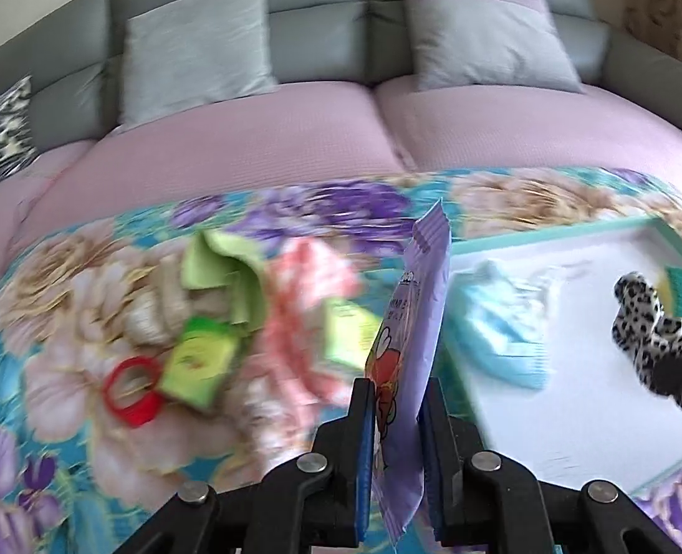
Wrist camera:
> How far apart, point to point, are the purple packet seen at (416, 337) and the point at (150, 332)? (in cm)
Measured in 3D, the distance from the purple packet seen at (416, 337) to the point at (150, 332) is 26.1 cm.
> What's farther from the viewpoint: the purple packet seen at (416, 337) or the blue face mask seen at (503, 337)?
Of the purple packet seen at (416, 337) and the blue face mask seen at (503, 337), the one with the larger depth is the blue face mask.
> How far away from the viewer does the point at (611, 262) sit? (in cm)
In camera coordinates, the point at (611, 262) has a depth of 30.6 cm.
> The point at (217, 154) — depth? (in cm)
The estimated depth of the point at (217, 154) from the camera is 56.2 cm.
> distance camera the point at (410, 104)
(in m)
The camera is separated from the point at (410, 104) by 0.699 m.
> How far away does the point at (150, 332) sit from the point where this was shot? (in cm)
In this image, the depth of the point at (150, 332) is roughly 28.8 cm.
